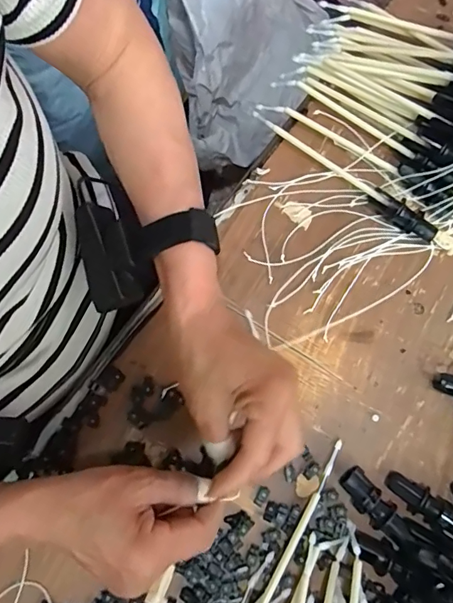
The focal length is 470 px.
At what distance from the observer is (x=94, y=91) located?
1.066 ft

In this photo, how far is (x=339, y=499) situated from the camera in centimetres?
38.8

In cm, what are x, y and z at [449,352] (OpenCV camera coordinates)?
(19.6, 4.5, 41.6)

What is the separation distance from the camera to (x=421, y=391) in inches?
16.07

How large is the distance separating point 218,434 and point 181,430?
0.355 ft

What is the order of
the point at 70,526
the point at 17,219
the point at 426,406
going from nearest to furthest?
the point at 17,219 < the point at 70,526 < the point at 426,406

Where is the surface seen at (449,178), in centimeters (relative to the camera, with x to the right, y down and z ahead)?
(19.9, -11.0, 41.8)

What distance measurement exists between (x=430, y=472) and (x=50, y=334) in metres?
0.328

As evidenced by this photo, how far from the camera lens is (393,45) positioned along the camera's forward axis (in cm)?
44.2

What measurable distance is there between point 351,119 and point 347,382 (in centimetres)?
24.6

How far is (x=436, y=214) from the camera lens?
435mm

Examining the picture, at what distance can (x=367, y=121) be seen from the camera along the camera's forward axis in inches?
17.33

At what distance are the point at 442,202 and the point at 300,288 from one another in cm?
15.2

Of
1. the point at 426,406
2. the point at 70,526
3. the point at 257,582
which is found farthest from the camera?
the point at 426,406

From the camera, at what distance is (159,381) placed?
15.68 inches

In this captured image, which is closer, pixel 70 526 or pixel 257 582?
pixel 70 526

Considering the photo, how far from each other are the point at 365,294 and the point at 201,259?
0.188 m

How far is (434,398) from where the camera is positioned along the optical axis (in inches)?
16.04

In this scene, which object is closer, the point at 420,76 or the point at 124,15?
the point at 124,15

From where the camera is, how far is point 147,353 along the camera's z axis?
40.2 centimetres

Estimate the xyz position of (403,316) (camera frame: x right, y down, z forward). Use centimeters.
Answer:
(15.8, 1.3, 42.0)

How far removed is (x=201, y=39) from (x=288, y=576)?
29.13 inches

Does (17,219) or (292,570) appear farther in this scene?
(292,570)
